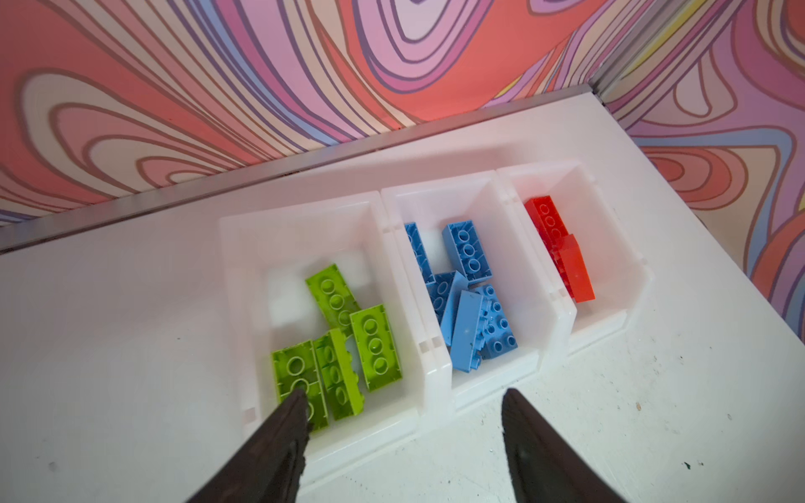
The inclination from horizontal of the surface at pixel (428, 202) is 87 degrees.
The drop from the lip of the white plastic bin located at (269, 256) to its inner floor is 0.08 m.
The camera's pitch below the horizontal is 63 degrees.
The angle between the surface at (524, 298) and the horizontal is 88 degrees.
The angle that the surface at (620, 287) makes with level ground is 87 degrees.
